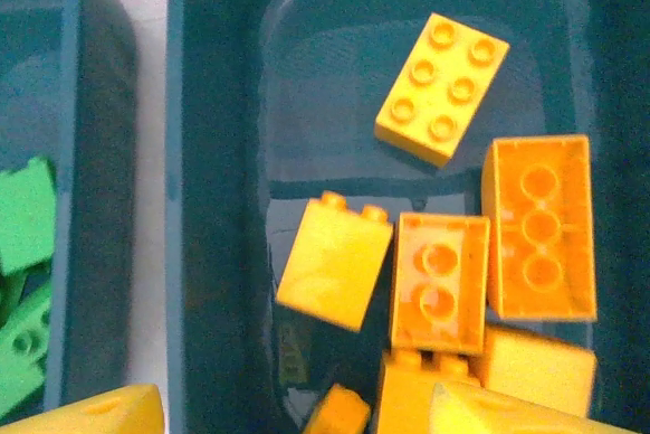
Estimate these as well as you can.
Query: Compared to the green lego at (20,199), is the yellow-orange lego at (428,111) more to the left or to the right in this photo?
Result: right
Query: For a robot that picked up the dark teal plastic tub at (286,60), which way would it carry it to reach the green lego at (20,199), left or right in the frame?
Result: left
Query: For moving the green lego at (20,199) to the yellow-orange lego at (428,111), state the direction in the image: up or down.
Result: up
Query: After a forward step of 73 millimetres, would the gripper's fingertips sit short of the dark teal plastic tub at (286,60)?
Result: yes
Query: Which direction on screen, down or up, brings the green lego at (20,199) to the dark teal plastic tub at (286,60)?
Result: up
